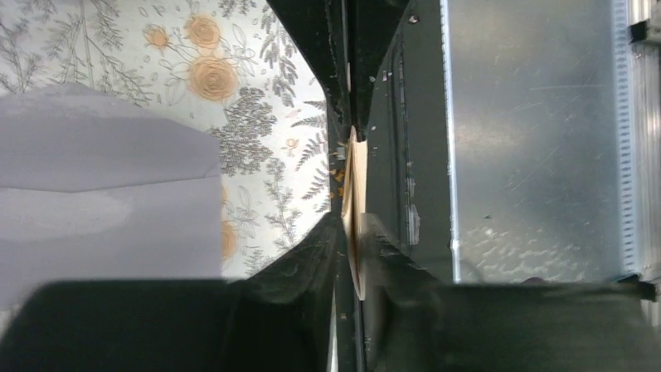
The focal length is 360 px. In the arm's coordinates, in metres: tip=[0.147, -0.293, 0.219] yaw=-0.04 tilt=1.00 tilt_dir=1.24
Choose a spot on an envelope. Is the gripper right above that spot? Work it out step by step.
Envelope: at (110, 189)
Spot straight below the gripper: (262, 209)
Gap right in the picture ≈ -0.123 m
Gap up in the picture ≈ 0.017 m
Picture right, in the arm's axes = (cos(yaw), sin(yaw)) = (cos(-0.04), sin(-0.04)) = (0.999, -0.040)
Picture up, in the arm's axes = (-sin(yaw), cos(yaw)) = (0.040, 0.999)
Move = gap right * picture right + gap up * picture up = -0.123 * (0.999, -0.040) + 0.017 * (0.040, 0.999) = (-0.122, 0.022) m
Target = tip + move = (0.147, -0.293) + (-0.122, 0.022) = (0.025, -0.271) m
Length of the move = sqrt((-0.122)^2 + 0.022^2) = 0.124 m
Lined up (within 0.02 m)? 0.124 >= 0.02, so no
